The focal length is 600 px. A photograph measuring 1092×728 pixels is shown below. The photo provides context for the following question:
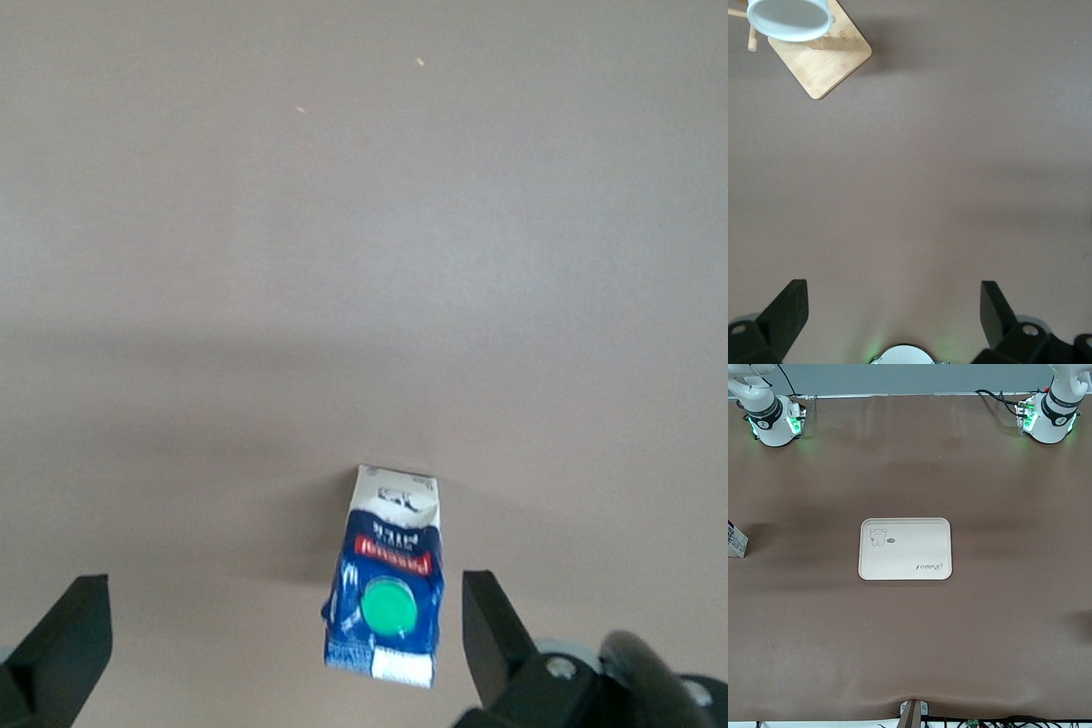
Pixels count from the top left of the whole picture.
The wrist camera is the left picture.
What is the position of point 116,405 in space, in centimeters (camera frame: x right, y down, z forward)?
(-24.1, 4.1, 56.5)

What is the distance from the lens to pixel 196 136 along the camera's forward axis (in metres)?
0.54

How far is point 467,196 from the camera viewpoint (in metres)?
0.55

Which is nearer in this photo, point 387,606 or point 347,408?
point 387,606

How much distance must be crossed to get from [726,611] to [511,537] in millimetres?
218

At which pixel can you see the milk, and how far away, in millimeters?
[387,585], 383 millimeters

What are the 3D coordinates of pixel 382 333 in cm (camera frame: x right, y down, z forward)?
(1.7, -2.8, 56.1)

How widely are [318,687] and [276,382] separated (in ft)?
1.02

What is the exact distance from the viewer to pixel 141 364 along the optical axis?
561 millimetres

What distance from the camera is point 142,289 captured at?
1.818ft

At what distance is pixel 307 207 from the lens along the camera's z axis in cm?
54.8

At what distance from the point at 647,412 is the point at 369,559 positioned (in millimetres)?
320

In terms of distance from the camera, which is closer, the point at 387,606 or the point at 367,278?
the point at 387,606

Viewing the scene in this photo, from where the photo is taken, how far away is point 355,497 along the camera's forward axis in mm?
502

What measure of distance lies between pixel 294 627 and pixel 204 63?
1.792 feet

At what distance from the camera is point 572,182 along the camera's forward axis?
54.8 cm

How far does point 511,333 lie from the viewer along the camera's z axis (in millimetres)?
562
